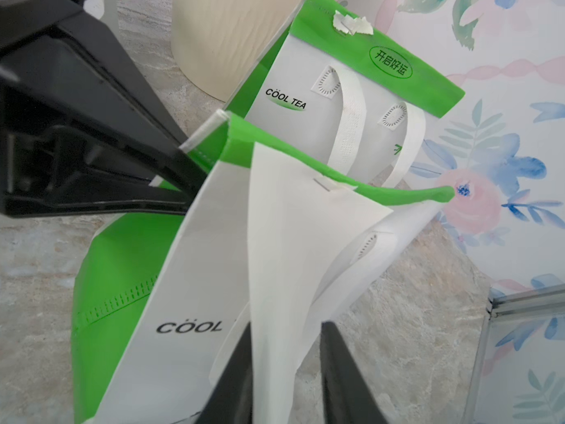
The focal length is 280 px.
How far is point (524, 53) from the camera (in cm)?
45.5
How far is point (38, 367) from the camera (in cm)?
24.6
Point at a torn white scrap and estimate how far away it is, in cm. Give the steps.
Pixel: (352, 24)
Endpoints: (332, 20), (373, 29)
Size in the image = √((373 - 332)² + (29 - 20)²) = 42 px
True size ≈ 3.4 cm
Depth = focal length · true size / size in the image = 280 · 3.4 / 42 = 22.7 cm
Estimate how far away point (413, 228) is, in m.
0.166
